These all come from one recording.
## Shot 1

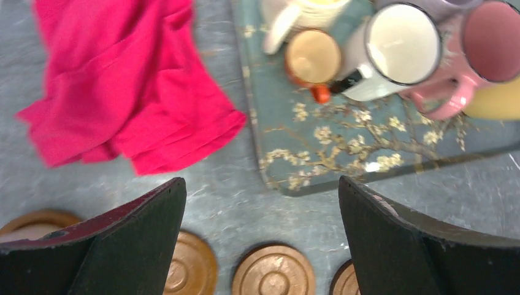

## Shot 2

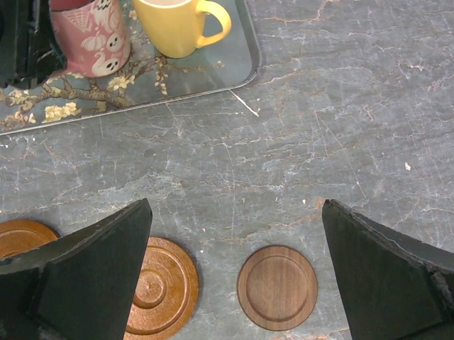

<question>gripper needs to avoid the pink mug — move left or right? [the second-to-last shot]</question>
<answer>left</answer>
